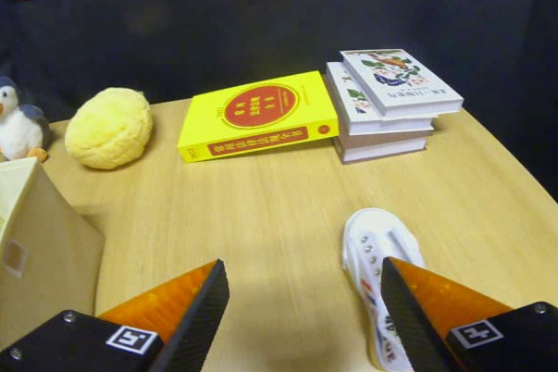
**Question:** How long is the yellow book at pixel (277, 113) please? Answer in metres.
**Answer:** 0.265 m

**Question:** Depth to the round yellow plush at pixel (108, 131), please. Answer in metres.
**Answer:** 0.417 m

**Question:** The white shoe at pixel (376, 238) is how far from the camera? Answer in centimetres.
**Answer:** 29.9 cm

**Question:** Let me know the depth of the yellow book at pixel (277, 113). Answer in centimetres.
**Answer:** 50.4 cm

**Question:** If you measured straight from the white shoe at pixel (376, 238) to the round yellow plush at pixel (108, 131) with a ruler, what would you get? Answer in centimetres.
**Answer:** 42.6 cm

